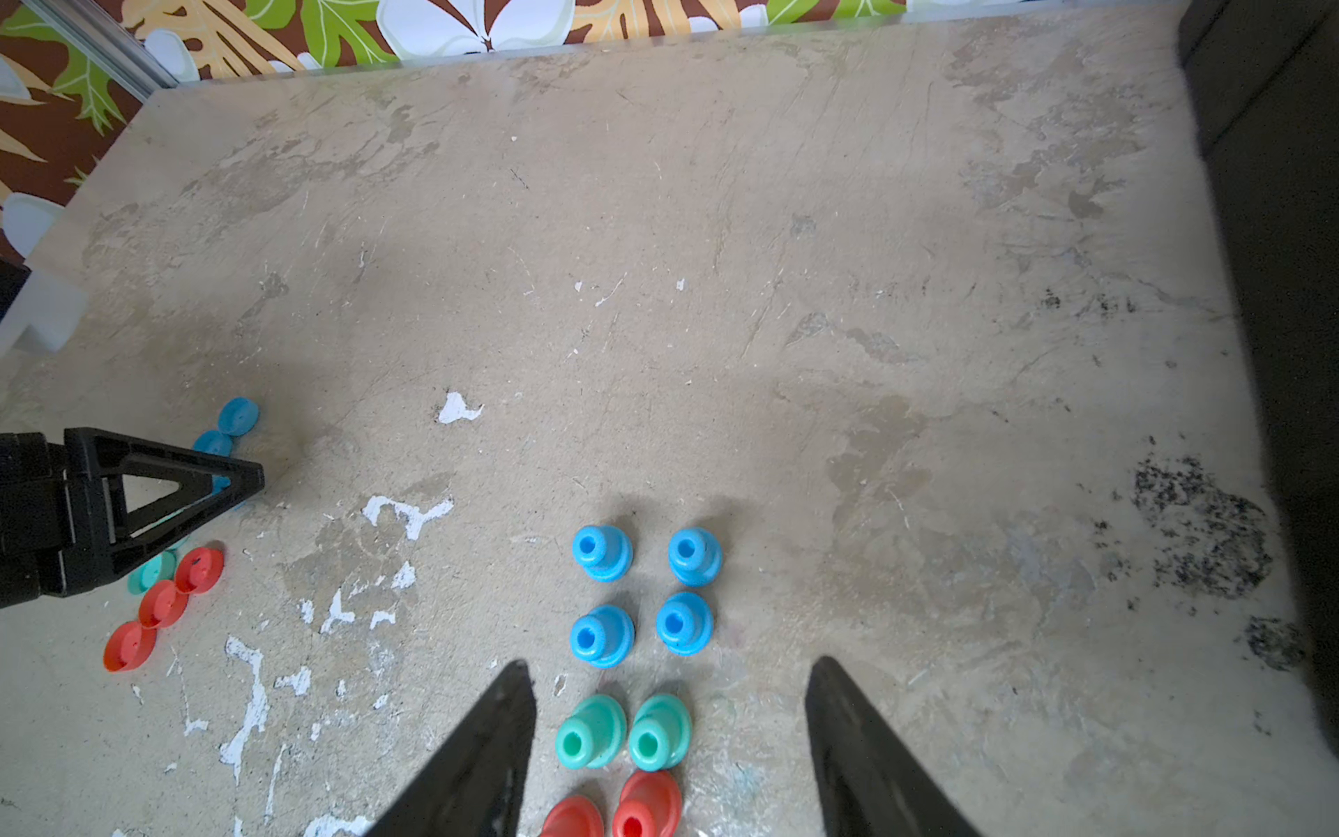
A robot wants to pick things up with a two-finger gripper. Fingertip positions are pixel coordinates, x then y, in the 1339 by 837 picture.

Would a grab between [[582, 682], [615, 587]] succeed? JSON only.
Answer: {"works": true}

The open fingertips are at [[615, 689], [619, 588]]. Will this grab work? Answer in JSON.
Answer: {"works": true}

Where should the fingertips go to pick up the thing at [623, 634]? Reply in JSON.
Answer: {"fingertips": [[614, 589], [619, 685]]}

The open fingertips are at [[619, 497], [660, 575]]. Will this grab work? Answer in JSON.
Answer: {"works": false, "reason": "slips"}

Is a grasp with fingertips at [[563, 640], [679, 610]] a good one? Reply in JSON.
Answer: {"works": false, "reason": "misses"}

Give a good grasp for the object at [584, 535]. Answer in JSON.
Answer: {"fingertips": [[599, 518], [614, 593]]}

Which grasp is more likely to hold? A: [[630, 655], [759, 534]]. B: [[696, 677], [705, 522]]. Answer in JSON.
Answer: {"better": "B", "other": "blocked"}

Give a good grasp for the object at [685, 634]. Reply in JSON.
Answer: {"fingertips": [[649, 582], [737, 605]]}

